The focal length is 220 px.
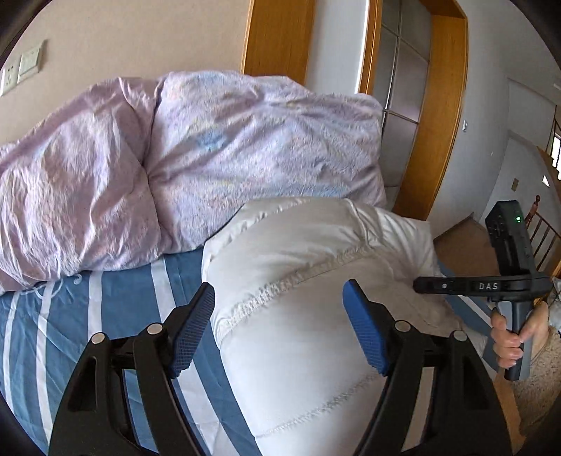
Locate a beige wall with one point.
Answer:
[123, 41]

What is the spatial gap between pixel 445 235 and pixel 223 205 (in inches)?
103.15

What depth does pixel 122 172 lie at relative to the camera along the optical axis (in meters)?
0.280

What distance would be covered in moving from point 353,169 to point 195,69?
429 millimetres

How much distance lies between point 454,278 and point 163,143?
47.0cm

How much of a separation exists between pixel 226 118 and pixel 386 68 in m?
1.091

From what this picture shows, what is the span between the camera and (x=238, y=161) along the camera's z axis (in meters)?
0.382

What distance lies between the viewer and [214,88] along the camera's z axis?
0.310 m

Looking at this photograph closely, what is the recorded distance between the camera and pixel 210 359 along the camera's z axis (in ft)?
0.748

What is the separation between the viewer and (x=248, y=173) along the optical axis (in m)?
0.381

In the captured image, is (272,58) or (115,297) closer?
(115,297)

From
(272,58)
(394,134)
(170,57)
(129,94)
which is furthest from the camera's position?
(394,134)

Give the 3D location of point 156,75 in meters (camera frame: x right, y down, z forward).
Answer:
(-0.259, -0.322, 0.316)

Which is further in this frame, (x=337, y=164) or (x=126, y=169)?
(x=337, y=164)

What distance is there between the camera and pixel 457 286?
16.2 centimetres

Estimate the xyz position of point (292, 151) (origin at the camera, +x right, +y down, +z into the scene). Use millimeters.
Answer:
(24, -145, 388)

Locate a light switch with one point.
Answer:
(30,65)

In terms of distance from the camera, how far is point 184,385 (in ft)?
0.626

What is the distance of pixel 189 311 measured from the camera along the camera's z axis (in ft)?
0.274
